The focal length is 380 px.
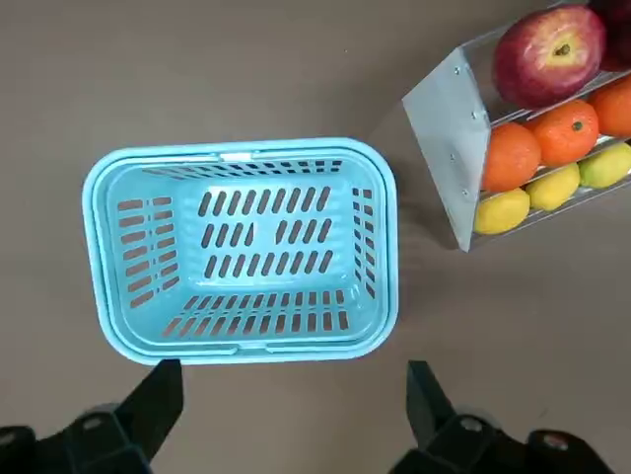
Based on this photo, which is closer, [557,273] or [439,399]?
[439,399]

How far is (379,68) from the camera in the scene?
537mm

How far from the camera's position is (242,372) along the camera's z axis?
609mm

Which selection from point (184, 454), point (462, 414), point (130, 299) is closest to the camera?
point (462, 414)

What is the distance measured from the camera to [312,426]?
0.622 metres

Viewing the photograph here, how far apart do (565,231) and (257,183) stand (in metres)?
0.466

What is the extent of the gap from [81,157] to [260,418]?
488 mm

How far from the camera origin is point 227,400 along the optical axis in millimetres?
616

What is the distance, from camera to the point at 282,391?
61.3cm

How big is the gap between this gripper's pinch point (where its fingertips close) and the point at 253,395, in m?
0.507

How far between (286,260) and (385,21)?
14.40 inches

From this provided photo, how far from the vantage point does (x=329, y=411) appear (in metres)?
0.618

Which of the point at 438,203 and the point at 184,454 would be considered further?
the point at 184,454

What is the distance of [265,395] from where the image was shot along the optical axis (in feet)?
2.016

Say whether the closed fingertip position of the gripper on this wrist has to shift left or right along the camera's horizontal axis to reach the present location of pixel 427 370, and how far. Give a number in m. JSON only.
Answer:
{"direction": "right", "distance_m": 0.045}

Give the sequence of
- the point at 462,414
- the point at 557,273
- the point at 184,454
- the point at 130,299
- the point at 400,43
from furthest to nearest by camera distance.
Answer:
the point at 184,454
the point at 557,273
the point at 400,43
the point at 130,299
the point at 462,414

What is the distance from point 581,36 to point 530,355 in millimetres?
476

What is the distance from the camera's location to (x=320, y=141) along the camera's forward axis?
1.243 feet

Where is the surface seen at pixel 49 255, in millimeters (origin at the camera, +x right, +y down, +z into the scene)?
(-410, 20, 581)

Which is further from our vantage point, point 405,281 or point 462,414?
point 405,281

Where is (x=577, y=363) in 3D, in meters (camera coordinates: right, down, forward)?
(0.413, 0.193, 0.602)

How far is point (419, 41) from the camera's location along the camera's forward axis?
0.531 m

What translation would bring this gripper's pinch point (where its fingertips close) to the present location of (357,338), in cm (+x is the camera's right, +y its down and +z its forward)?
(5.3, 5.5, 26.6)

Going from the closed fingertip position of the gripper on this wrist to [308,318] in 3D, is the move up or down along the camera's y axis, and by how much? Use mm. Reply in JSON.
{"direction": "down", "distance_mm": 45}

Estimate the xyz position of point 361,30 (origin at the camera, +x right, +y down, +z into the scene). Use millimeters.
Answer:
(61, -295, 529)

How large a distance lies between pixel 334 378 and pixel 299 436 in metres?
0.119

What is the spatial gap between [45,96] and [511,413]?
2.824ft
